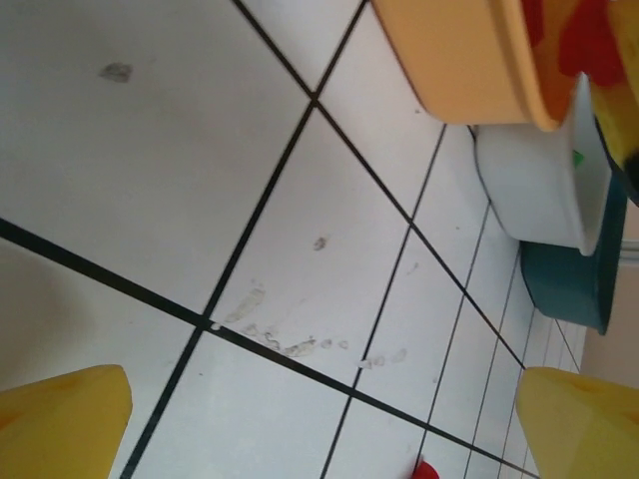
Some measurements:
Q: After a 100 millimetres push forward along its pointing axis, is the end effector still shy of the dark teal plastic bin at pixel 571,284?
A: Yep.
Q: lateral offset of the white container at pixel 549,200 from the end effector's fingertips.
A: Right: 159 millimetres.
Q: Would the gripper still be short of the orange container at pixel 475,72 after advancing 69 millimetres in the direction it points?
A: Yep.
Q: I'd like to know the vertical offset, gripper frame, from my fingers' line to the orange container at pixel 475,72.
A: Up: 62 millimetres.
